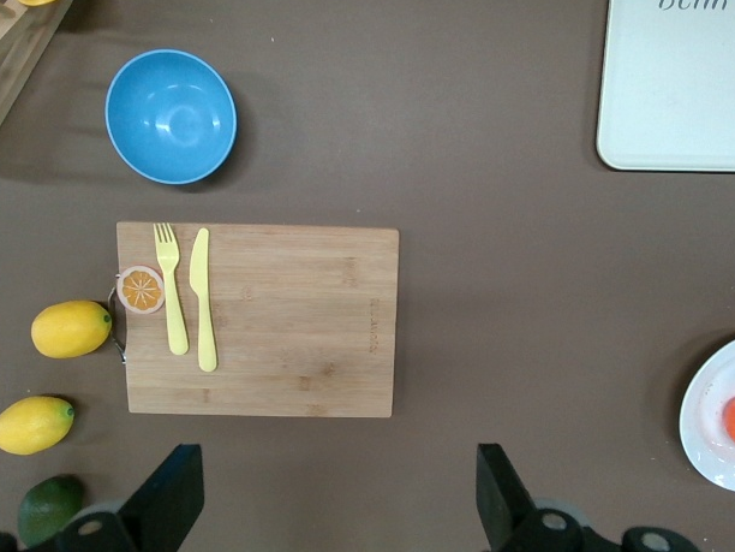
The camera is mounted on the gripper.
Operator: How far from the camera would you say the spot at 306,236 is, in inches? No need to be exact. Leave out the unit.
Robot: 22
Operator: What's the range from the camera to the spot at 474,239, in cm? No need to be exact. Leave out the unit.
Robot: 56
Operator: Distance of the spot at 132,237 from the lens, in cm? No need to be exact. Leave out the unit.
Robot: 54
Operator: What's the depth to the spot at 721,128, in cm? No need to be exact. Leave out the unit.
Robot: 55
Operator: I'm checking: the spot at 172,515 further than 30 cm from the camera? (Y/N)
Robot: N
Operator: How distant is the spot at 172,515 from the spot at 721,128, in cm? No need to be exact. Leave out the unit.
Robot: 68
